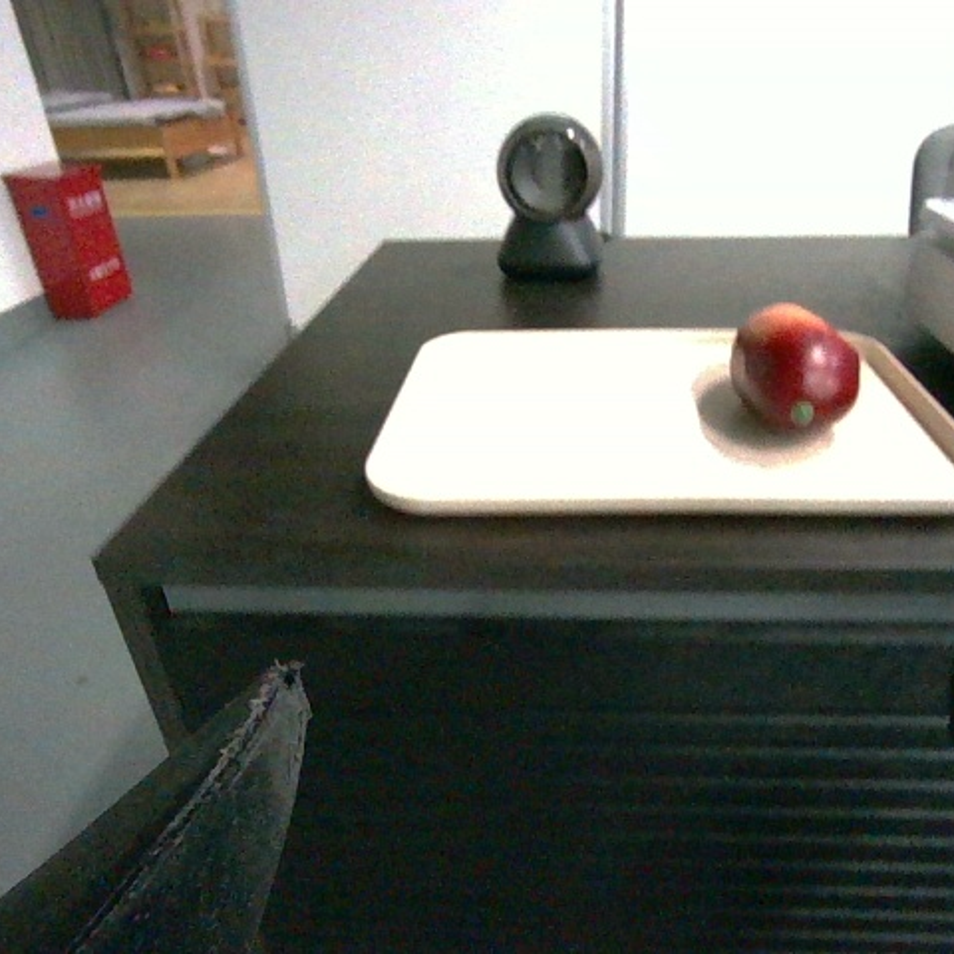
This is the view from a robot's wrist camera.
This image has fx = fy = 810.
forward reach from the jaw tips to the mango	31 cm
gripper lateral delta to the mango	Right by 12 cm
